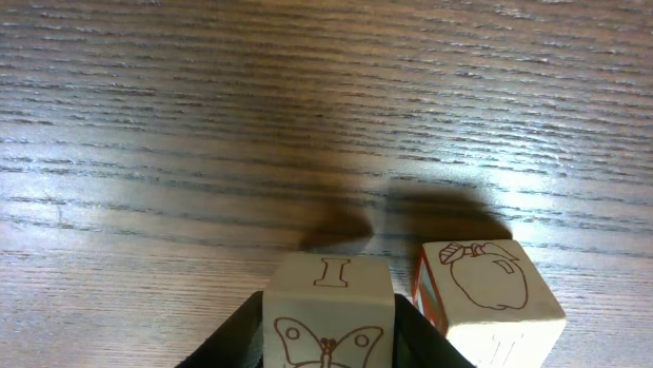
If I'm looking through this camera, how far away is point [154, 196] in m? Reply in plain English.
I'd estimate 0.097m.
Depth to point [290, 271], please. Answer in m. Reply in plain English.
Roughly 0.089m from the viewpoint.
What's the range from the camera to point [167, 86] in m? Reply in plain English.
The camera is 0.080m from point [167, 86].
